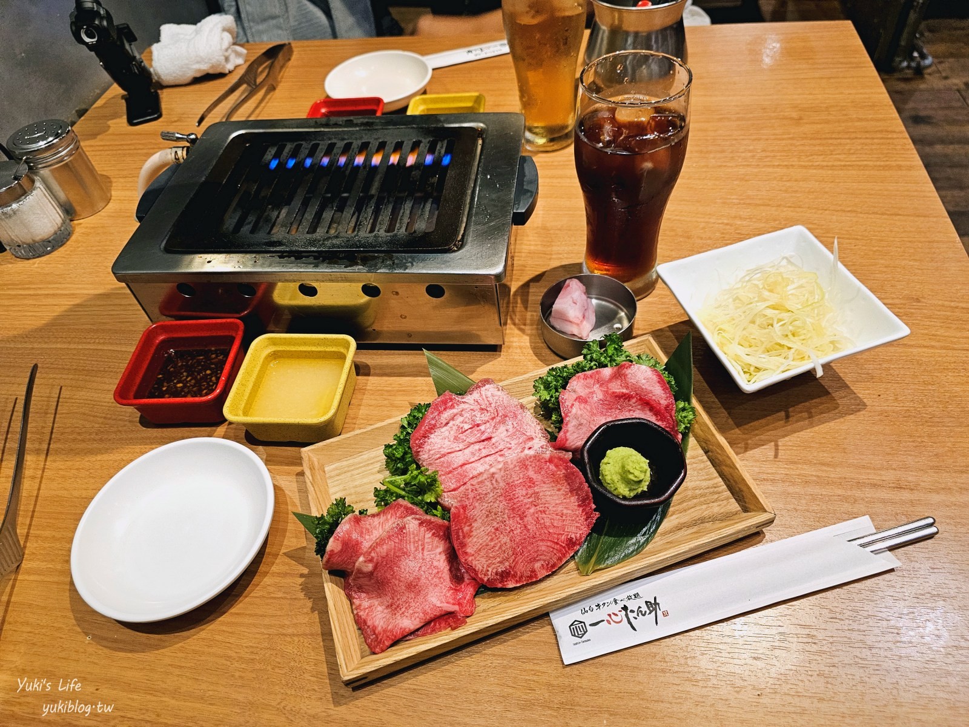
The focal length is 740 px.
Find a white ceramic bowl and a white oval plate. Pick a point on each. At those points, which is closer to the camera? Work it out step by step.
White ceramic bowl: at (763, 252), depth ≈ 47.5 cm
White oval plate: at (172, 531), depth ≈ 41.3 cm
Compare the depths: 41.3 < 47.5
Closer: white oval plate
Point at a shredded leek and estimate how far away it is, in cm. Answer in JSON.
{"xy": [773, 322], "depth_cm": 42.8}
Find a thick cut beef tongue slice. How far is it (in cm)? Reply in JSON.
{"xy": [521, 518], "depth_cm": 37.3}
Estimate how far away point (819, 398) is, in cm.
44.3
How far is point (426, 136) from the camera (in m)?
0.541
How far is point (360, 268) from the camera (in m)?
0.446
